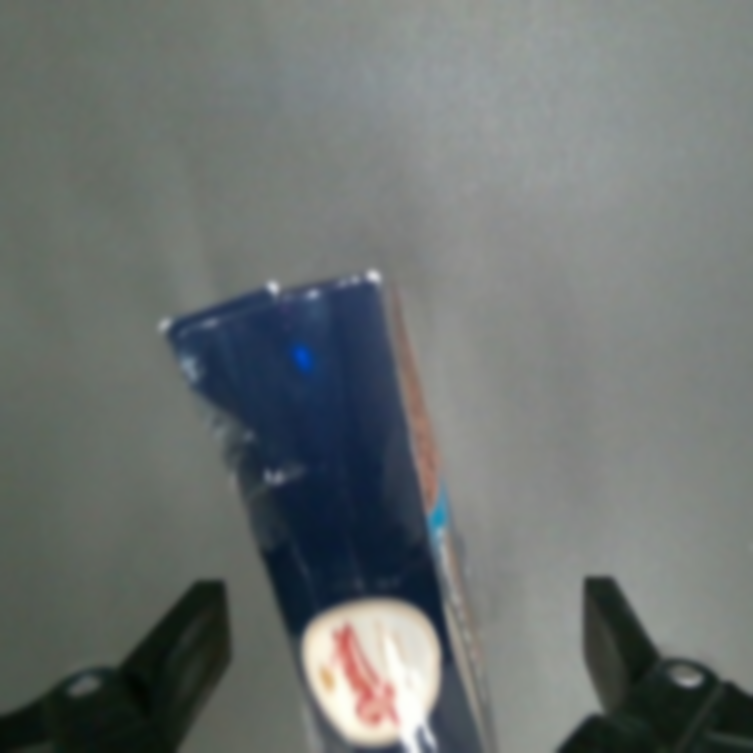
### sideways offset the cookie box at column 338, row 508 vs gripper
Left 1.4 cm.

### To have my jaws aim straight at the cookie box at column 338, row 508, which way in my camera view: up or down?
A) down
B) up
B) up

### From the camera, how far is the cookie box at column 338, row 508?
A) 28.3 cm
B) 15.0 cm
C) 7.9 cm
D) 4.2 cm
B) 15.0 cm

